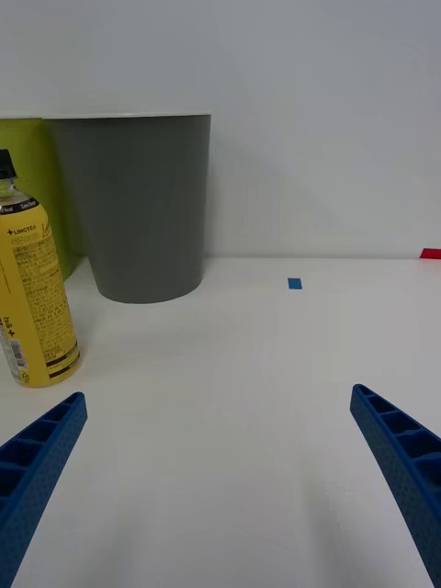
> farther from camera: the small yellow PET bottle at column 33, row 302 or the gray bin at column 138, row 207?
The gray bin.
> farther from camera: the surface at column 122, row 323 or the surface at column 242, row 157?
The surface at column 242, row 157.
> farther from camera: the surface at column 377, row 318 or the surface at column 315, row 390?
The surface at column 377, row 318.
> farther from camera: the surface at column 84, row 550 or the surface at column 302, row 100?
The surface at column 302, row 100.
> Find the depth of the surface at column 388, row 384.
Approximately 33.7cm.
